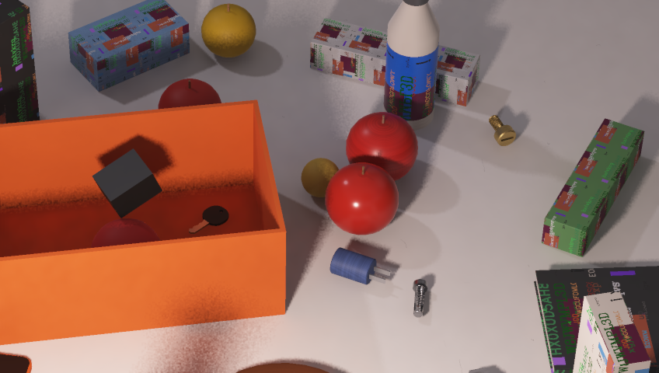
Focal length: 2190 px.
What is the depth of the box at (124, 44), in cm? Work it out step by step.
Real span ≈ 13.7 cm
Endpoints: (74, 65), (184, 20)
Apparent span = √((184 - 74)² + (65 - 20)²) = 119 px
Distance = focal length · real span / apparent span = 2190 · 13.7 / 119 = 252.1 cm
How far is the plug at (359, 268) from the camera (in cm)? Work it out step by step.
Real span ≈ 2.7 cm
Endpoints: (356, 280), (364, 256)
Apparent span = √((364 - 356)² + (280 - 256)²) = 25 px
Distance = focal length · real span / apparent span = 2190 · 2.7 / 25 = 236.5 cm
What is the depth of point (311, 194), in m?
2.38
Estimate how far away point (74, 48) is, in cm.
251.2
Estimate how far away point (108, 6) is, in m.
2.62
